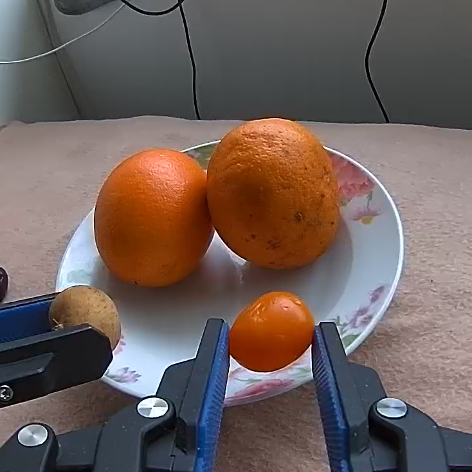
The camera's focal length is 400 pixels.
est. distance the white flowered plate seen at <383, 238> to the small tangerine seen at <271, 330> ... 0.09 m
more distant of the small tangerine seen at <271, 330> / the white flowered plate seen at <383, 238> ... the white flowered plate
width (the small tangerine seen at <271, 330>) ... 0.03 m
